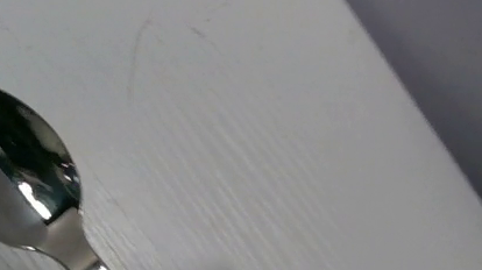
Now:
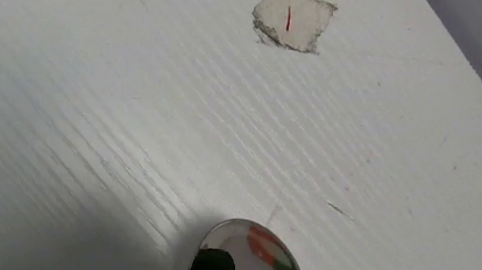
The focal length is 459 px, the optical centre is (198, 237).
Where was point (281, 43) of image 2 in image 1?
out of view
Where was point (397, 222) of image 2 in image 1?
[248, 51]
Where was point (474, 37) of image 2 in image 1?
out of view
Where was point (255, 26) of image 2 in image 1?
out of view
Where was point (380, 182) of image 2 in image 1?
[234, 18]
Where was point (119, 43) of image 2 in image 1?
out of view
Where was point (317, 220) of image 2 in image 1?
[180, 35]
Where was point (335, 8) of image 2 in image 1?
out of view
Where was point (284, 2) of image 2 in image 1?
out of view
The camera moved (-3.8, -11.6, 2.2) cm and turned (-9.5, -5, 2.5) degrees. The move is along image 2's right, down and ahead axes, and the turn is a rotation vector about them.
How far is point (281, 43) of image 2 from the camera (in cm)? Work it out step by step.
Same point in image 1: out of view, so can't triangulate
Estimated depth ≈ 15.8 cm
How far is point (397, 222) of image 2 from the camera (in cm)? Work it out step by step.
Same point in image 1: (248, 51)
Lens distortion: small
Without the rotation = (248, 51) rotated by (9.5, 5, -2.5) degrees = (285, -52)
Shift in y = -52 - 222 = -274 px
Pixels from centre = -52 - 237 = -289 px
Depth = (focal length × move down - pixels from centre × move ahead) / shift = (459 × (-11.6) - (-289) × 2.2) / (-274) = (-5324.4 - (-635.8)) / (-274) = -4688.6 / (-274) = 17.1 cm
